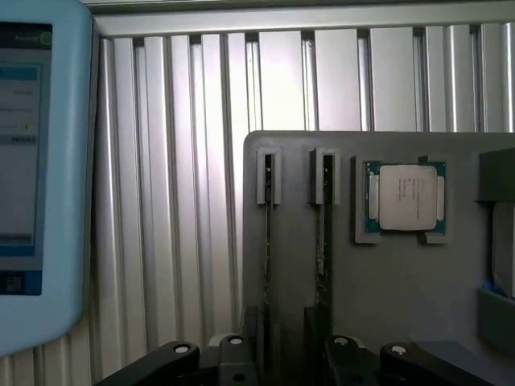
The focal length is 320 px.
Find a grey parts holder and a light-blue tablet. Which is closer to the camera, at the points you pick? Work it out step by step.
Grey parts holder: at (401, 289), depth ≈ 21.7 cm
Light-blue tablet: at (49, 50), depth ≈ 19.5 cm
Comparison: 19.5 < 21.7
Answer: light-blue tablet
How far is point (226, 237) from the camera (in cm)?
22.7
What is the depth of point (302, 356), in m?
0.215
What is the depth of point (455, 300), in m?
0.217
